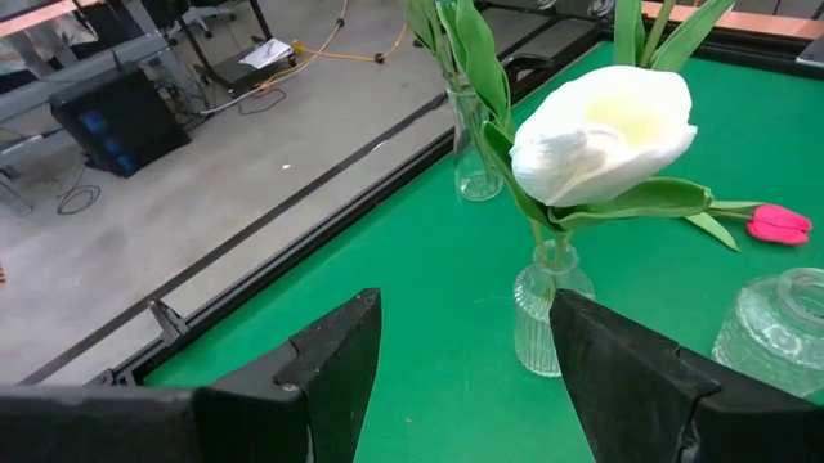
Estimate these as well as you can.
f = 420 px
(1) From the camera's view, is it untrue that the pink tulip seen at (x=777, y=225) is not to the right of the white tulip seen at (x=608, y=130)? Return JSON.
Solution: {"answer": "yes"}
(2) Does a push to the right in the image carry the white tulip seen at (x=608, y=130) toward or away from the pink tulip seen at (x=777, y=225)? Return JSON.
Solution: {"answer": "toward"}
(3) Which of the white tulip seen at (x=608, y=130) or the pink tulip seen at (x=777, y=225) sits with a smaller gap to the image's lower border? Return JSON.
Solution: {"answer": "the pink tulip"}
